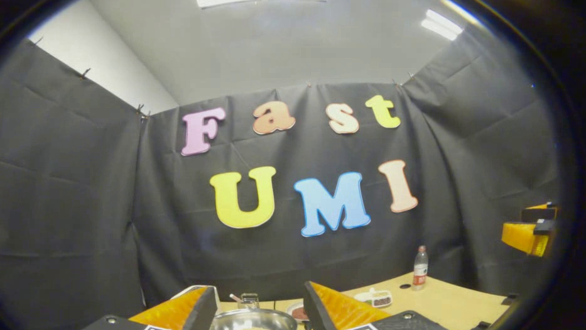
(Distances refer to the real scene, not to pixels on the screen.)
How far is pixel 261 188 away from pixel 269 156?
0.21m

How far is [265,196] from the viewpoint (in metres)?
1.00

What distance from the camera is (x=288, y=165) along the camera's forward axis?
1084 mm

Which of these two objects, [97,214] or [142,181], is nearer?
[97,214]

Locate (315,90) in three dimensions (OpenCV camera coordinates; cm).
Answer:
(17.5, -60.1, 133.3)

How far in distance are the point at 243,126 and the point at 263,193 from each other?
498 mm

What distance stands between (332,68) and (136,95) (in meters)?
2.46

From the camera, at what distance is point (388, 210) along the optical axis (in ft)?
3.30

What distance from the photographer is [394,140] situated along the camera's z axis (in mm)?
1159

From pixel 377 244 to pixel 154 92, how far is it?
9.579 ft

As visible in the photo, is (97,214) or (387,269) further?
(387,269)

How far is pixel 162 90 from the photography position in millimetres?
2229

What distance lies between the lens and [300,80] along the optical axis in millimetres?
2655

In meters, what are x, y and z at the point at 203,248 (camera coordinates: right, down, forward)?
(-0.450, 0.480, 0.865)

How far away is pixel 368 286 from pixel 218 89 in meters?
3.08

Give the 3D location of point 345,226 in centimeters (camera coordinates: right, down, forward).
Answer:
(27.8, 34.9, 96.8)

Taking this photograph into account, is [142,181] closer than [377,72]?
Yes

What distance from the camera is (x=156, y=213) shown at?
2.946 feet

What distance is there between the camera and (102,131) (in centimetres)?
78.6

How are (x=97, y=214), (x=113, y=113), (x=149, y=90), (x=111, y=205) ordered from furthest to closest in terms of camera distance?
(x=149, y=90) → (x=113, y=113) → (x=111, y=205) → (x=97, y=214)

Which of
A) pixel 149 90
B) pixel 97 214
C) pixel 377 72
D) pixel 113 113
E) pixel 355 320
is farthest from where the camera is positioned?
pixel 377 72

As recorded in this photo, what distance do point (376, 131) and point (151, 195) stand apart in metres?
1.43

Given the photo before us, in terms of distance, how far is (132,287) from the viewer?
2.019 feet
